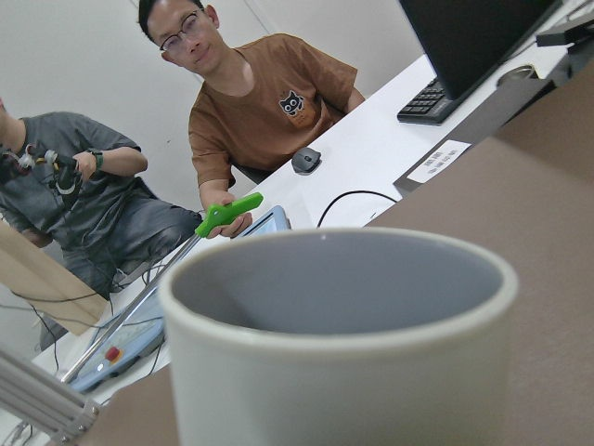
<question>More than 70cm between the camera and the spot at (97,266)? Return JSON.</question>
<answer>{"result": true}</answer>
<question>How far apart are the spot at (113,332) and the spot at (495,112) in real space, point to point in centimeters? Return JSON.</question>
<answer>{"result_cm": 88.7}</answer>
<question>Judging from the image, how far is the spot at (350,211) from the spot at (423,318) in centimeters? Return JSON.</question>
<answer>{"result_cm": 63.7}</answer>
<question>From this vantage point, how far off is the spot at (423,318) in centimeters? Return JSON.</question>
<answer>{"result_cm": 13.7}</answer>
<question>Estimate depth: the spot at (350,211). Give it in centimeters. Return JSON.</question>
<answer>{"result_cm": 77.0}</answer>
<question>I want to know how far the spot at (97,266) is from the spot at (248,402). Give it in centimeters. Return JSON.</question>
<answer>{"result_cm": 161.6}</answer>
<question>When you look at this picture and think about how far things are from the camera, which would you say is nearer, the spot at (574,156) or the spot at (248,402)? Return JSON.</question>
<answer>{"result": "spot at (248,402)"}</answer>
